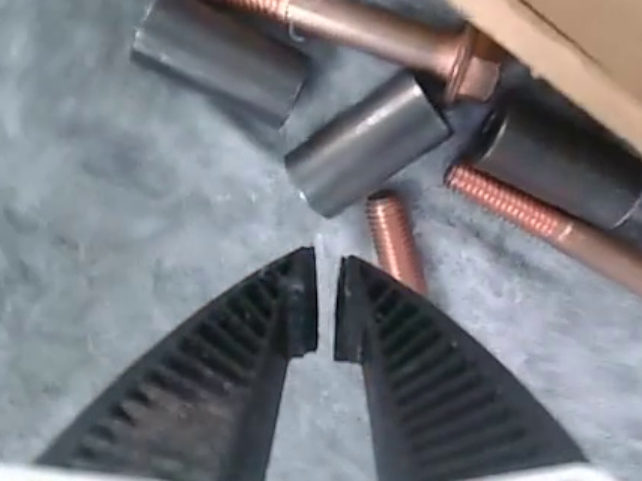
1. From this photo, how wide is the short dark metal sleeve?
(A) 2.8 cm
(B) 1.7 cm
(B) 1.7 cm
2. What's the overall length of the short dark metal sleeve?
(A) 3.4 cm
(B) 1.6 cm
(A) 3.4 cm
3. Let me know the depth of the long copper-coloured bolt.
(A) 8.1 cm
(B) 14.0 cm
(B) 14.0 cm
